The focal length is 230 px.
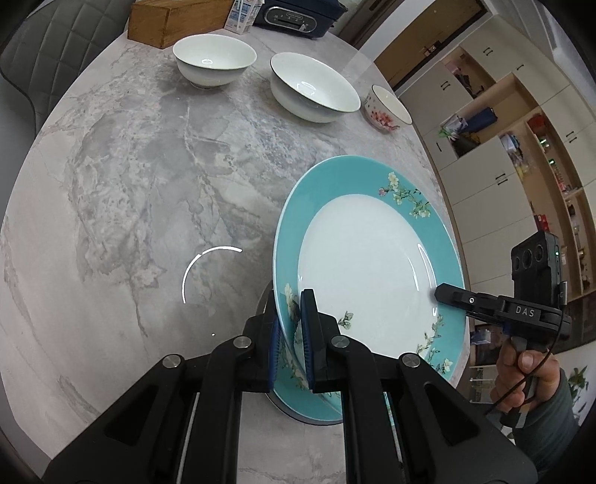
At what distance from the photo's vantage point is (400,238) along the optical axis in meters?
0.20

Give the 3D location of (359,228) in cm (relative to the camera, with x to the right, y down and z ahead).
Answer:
(5.6, -0.9, 18.4)

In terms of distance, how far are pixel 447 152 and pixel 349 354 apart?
9.830 feet

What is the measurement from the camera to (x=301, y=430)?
183 mm

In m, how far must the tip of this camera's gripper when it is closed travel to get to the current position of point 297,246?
0.04

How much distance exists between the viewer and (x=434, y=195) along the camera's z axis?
1.512 feet

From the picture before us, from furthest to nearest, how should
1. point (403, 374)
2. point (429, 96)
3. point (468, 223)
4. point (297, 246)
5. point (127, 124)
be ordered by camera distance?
1. point (429, 96)
2. point (468, 223)
3. point (127, 124)
4. point (297, 246)
5. point (403, 374)

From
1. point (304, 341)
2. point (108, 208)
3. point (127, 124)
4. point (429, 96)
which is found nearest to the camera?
point (304, 341)

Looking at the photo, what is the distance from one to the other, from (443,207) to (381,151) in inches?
8.74

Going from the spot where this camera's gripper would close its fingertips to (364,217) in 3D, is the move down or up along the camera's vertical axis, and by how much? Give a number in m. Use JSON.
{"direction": "up", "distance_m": 0.053}

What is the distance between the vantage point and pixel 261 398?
18.1cm

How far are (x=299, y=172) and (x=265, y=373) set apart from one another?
10.08 inches

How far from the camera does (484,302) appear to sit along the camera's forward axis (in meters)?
0.15

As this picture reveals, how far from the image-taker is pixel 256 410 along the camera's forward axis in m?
0.17

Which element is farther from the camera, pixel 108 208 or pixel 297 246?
pixel 108 208

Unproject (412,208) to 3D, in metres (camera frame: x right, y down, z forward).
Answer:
(0.119, -0.030, 0.205)

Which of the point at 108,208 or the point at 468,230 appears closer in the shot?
the point at 108,208

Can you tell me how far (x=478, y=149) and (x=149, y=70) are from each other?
2.85 metres

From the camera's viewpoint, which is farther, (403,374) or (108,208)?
(108,208)

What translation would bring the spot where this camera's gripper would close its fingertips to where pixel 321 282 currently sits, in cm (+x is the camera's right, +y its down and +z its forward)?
(2.0, -0.6, 2.4)

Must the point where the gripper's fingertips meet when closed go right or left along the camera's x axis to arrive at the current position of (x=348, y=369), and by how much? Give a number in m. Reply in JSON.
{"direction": "right", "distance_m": 0.018}

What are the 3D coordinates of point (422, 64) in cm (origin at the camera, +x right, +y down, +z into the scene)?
(187.3, -248.6, 219.9)

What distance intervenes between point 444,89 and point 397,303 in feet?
10.95

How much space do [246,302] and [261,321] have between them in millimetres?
119

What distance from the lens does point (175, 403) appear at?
5.2 centimetres

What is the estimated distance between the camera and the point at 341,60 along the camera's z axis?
0.52 m

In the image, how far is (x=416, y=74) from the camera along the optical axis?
2371mm
